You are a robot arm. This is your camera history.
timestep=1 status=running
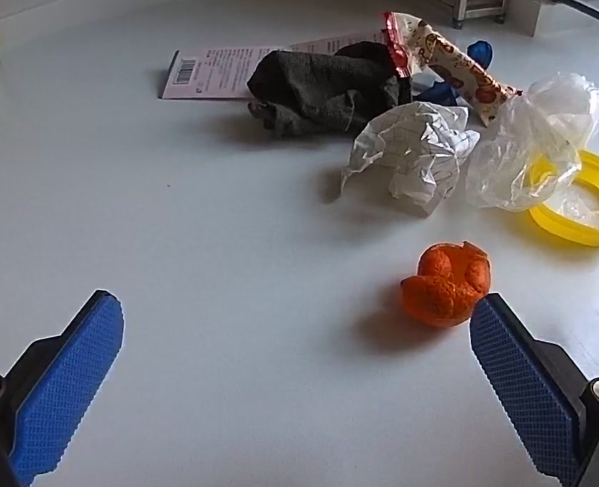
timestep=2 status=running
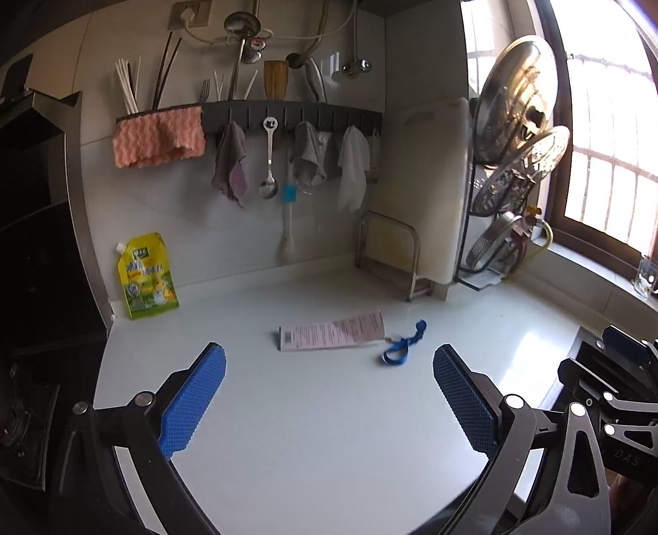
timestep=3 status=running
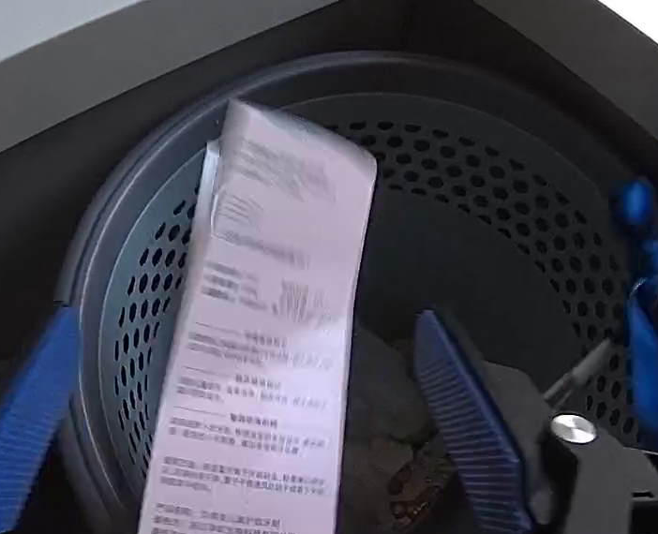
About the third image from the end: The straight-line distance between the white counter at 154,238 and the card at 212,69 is 164 mm.
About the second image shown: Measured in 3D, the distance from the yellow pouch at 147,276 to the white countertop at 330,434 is 481 mm.
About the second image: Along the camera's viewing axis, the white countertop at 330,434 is 280 mm out.
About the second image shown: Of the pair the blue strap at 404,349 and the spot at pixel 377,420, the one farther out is the blue strap at 404,349.
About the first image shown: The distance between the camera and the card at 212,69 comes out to 319 mm.
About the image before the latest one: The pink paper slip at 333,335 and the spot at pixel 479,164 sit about 459 mm from each other.
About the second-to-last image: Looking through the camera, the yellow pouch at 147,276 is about 470 mm away.
